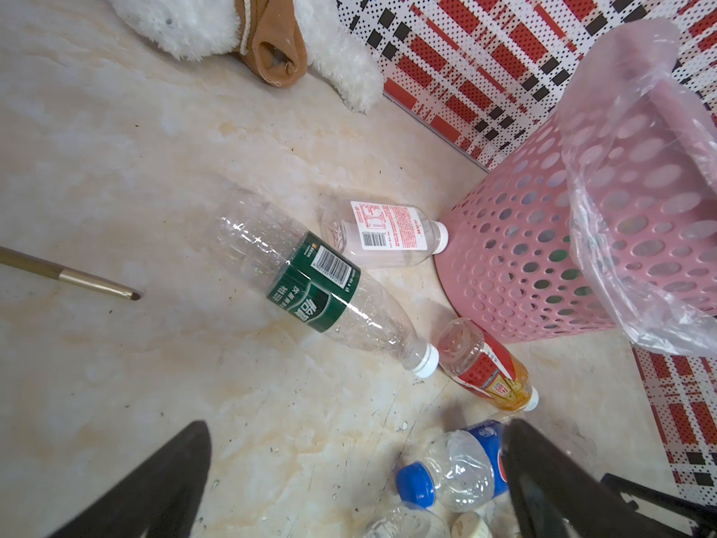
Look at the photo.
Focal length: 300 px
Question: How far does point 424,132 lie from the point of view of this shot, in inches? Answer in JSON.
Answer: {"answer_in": 20.6}

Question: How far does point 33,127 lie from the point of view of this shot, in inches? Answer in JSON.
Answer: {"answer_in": 8.6}

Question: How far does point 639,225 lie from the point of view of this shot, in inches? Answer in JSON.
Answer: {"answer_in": 8.9}

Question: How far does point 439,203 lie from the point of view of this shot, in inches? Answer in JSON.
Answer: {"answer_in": 18.3}

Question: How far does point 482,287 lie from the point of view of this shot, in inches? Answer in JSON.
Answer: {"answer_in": 13.5}

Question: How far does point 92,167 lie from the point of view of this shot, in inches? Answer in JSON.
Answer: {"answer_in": 9.0}

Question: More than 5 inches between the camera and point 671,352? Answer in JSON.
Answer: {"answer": true}

